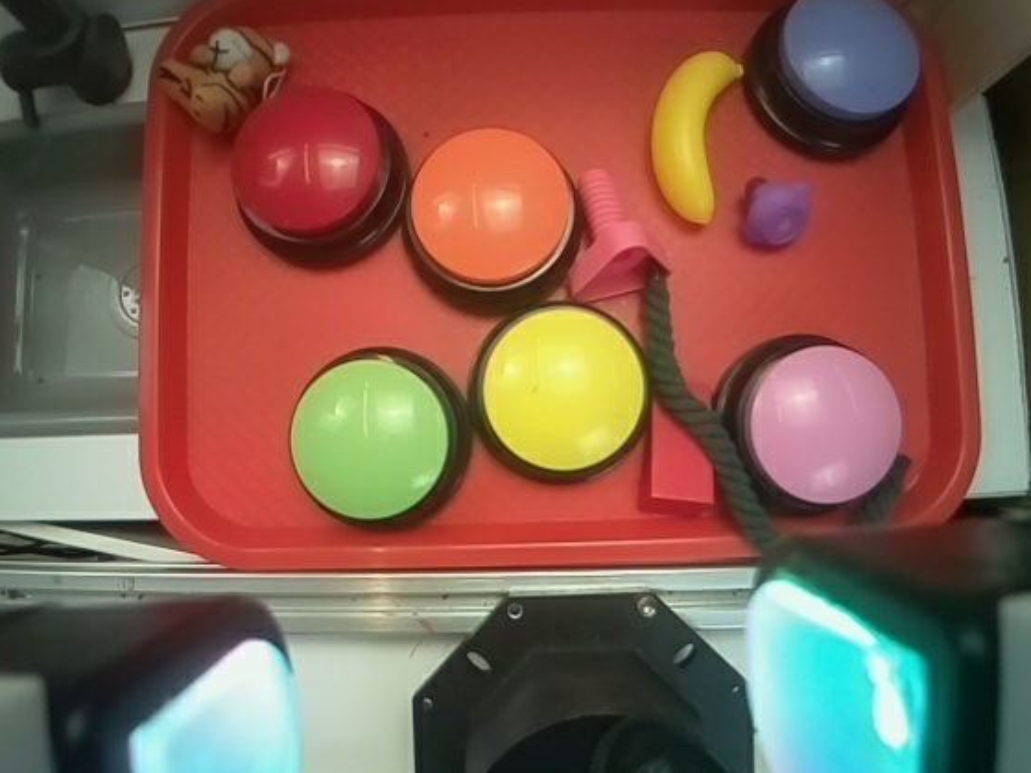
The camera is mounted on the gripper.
Q1. To pick up the purple toy, how wide is it across in cm?
A1. 3.2 cm

Q2. Roughly how far is the purple toy located at (775, 211) from the yellow banana located at (688, 131) in the actual scene in cm?
A2. 5.6 cm

